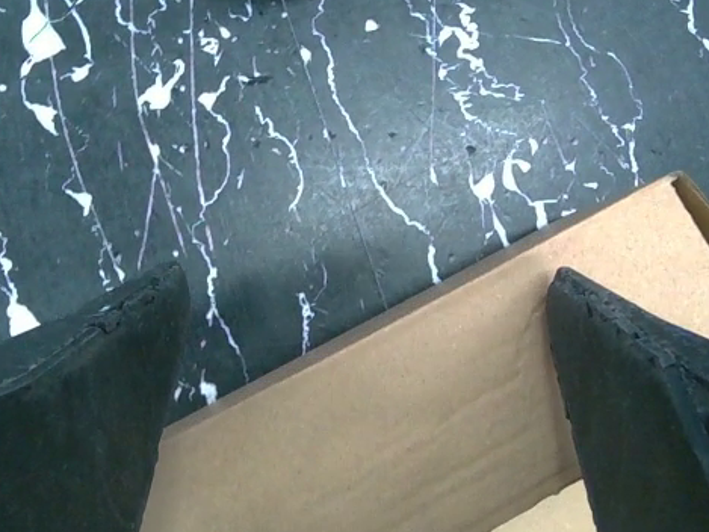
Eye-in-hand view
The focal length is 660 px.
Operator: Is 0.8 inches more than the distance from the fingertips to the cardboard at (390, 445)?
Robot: No.
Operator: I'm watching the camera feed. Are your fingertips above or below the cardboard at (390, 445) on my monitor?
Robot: Above.
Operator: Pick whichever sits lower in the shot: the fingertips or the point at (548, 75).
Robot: The fingertips.
